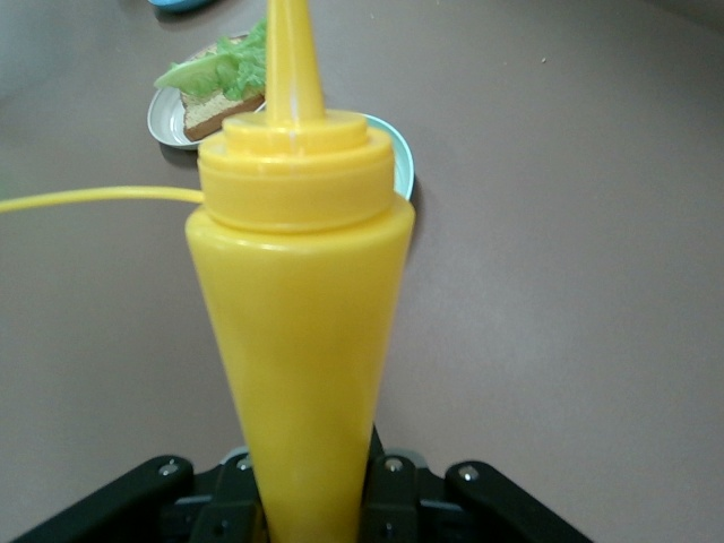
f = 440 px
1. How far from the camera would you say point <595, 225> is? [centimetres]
31.7 centimetres from the camera.
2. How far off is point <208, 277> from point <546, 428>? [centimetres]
Roughly 25.0 centimetres.
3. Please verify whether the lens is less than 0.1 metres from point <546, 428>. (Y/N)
N
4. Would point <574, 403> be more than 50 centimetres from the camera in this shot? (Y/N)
N
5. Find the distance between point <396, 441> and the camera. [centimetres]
The camera is 28.7 centimetres from point <396, 441>.
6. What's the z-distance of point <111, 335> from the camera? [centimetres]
About 41.5 centimetres.
